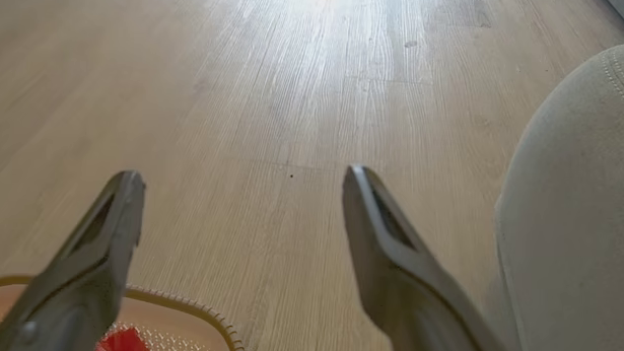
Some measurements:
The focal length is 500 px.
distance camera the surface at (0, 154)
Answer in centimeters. 81.4 cm
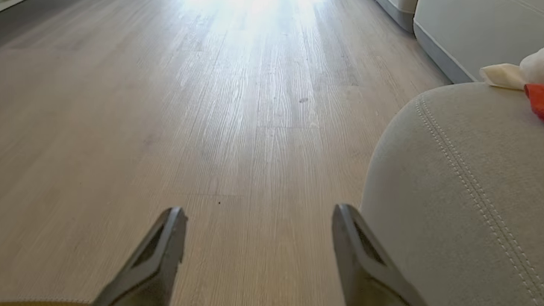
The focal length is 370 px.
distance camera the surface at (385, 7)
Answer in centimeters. 191.7 cm
